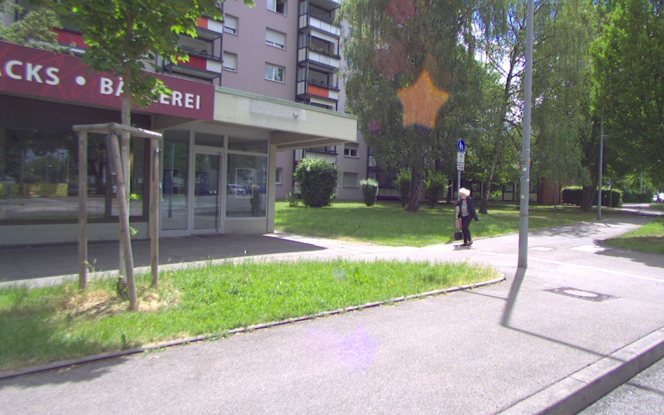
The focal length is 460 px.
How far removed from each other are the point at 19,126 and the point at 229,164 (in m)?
6.19

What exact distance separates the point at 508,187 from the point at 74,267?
42.9 meters

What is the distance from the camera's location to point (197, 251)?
1009 cm

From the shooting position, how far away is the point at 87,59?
4995mm

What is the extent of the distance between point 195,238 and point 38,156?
9.38 m

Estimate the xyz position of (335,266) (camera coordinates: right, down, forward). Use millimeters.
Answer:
(66, 920, 7502)

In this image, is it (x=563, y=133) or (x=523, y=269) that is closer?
(x=523, y=269)

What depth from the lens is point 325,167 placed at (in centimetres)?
2716

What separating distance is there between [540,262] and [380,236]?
17.1 feet

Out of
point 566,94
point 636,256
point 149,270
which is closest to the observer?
point 149,270

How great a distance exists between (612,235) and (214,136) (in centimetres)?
1342

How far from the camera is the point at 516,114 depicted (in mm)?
23031

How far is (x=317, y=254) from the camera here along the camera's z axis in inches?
397

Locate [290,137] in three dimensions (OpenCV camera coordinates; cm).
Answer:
(-121, -197, 1364)

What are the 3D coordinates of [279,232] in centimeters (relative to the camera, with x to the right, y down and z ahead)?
(-161, 74, 1442)

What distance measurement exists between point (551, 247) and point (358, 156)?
32810 mm

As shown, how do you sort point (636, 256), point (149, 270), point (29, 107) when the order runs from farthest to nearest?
point (636, 256) > point (29, 107) > point (149, 270)

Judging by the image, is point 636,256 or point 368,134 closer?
point 636,256

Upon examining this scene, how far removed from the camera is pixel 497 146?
23.3m

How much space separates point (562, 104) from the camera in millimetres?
25825

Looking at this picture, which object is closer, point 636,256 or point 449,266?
point 449,266

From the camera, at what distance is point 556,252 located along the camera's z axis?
11.1m

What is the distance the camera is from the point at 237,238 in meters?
12.4
